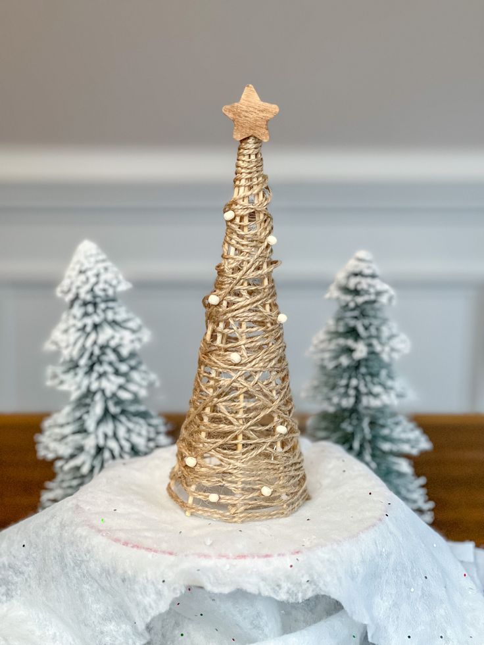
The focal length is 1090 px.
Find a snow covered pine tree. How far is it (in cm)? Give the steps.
Position in the image: (367, 383)
Edge pixels: (343, 269), (426, 521)
Apparent size = √((426 − 343)² + (521 − 269)²) = 265 px
True size ≈ 23.6 cm
Depth = focal length × true size ÷ apparent size = 1090 × 23.6 ÷ 265 = 97.1 cm
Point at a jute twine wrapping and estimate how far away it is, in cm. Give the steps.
Position in the image: (244, 384)
Edge pixels: (236, 521), (252, 137)
Apparent size = √((252 − 236)² + (521 − 137)²) = 384 px
True size ≈ 26.5 cm
Depth = focal length × true size ÷ apparent size = 1090 × 26.5 ÷ 384 = 75.2 cm
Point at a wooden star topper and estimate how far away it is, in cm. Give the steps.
Position in the image: (250, 116)
Edge pixels: (245, 86), (258, 138)
Apparent size = √((258 − 245)² + (138 − 86)²) = 54 px
True size ≈ 3.6 cm
Depth = focal length × true size ÷ apparent size = 1090 × 3.6 ÷ 54 = 72.7 cm
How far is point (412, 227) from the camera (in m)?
1.214
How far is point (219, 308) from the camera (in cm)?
75.7
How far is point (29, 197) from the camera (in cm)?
117.1
